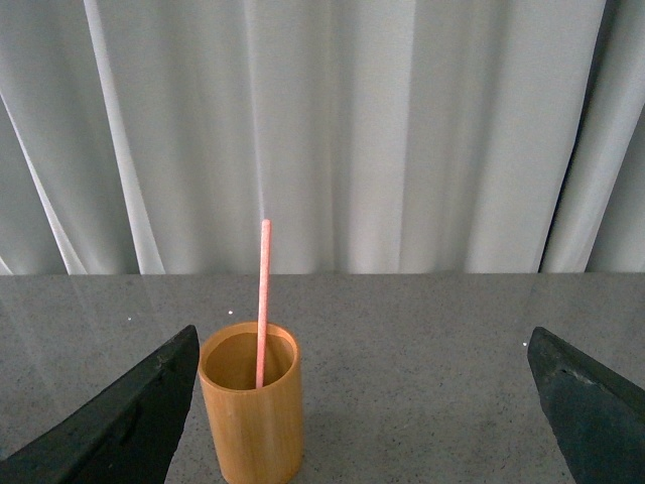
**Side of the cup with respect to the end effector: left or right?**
left

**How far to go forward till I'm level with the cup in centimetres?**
~11.9 cm

